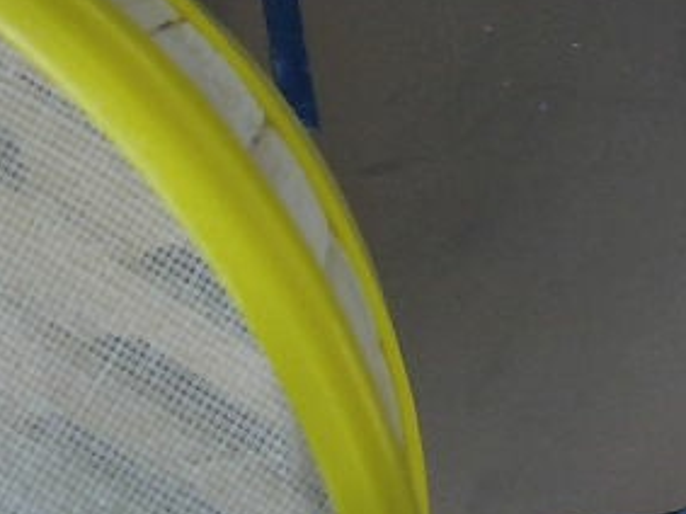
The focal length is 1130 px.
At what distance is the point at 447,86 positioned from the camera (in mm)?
310

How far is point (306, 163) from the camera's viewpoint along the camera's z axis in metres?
0.155

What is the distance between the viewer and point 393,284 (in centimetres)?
32.1

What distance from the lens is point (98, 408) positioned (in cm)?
18.1

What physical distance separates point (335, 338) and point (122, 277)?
0.051 m

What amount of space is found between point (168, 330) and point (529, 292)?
17.1cm

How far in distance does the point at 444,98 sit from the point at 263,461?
0.167 m

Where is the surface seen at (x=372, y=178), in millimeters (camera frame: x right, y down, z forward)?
(8, -22, 315)

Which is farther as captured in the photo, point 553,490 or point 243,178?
point 553,490

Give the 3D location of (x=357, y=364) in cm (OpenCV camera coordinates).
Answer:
(0.2, 1.3, 13.4)

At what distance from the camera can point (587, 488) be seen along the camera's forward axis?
0.335 metres

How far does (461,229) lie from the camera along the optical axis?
318mm

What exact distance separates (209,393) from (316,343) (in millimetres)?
46

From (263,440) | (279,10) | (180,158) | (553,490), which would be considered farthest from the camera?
(553,490)

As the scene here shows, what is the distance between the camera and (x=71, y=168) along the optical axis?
0.164m

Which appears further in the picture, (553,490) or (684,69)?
(553,490)

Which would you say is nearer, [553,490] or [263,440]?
[263,440]

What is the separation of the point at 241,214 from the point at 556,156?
0.202 meters

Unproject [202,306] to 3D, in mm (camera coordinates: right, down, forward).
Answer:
(-21, 7, 164)

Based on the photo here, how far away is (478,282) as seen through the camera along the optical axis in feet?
1.054

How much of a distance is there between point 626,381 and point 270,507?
0.185 metres

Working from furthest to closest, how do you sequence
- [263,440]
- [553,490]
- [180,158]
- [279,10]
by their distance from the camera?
[553,490] > [279,10] > [263,440] > [180,158]

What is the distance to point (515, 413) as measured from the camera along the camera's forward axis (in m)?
0.330
